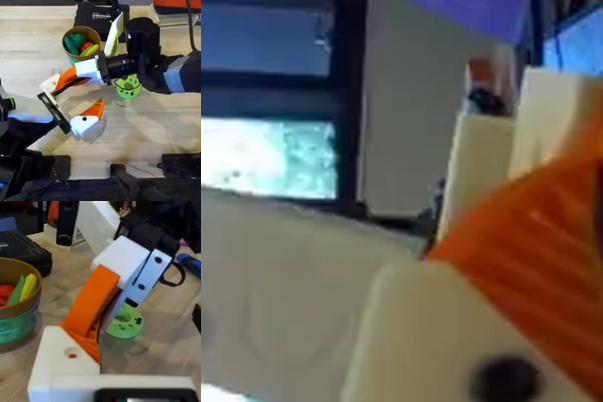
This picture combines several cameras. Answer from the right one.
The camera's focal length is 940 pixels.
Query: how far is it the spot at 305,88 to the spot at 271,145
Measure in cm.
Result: 22.3 cm
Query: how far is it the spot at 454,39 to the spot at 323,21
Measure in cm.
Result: 46.7 cm
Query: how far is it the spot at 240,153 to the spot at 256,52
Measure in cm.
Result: 37.1 cm
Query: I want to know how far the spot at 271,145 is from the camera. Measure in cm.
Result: 328.6 cm
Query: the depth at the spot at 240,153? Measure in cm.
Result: 327.4 cm
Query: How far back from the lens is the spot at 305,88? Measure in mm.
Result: 3338 mm
